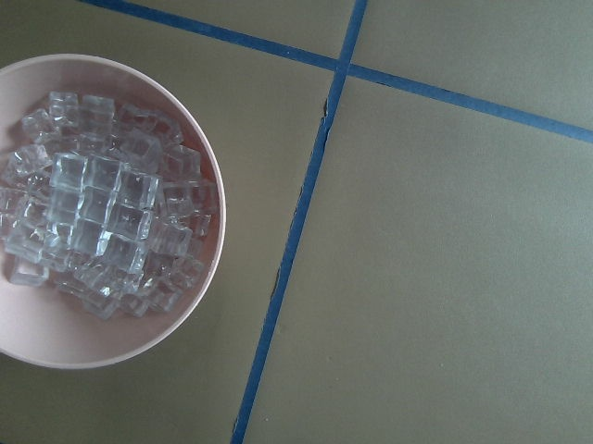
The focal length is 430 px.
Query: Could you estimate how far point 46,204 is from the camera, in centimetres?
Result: The distance from the camera to point 46,204 is 32.0 centimetres.
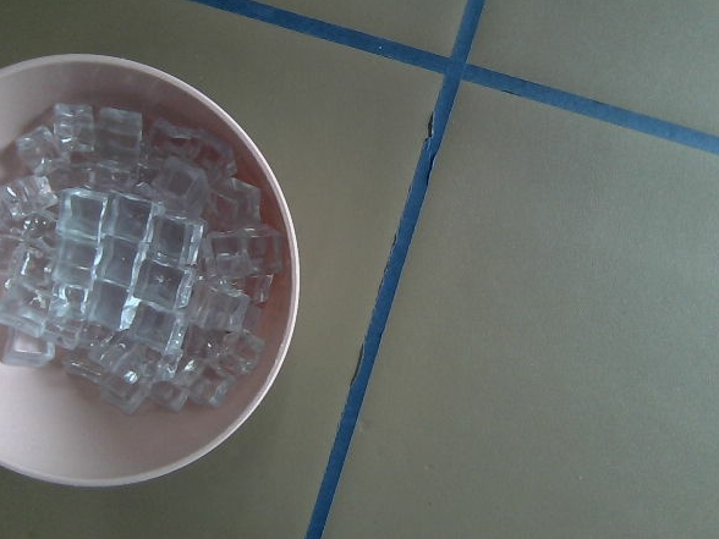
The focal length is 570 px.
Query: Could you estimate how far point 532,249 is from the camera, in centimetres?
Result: The distance from the camera to point 532,249 is 35.1 centimetres.
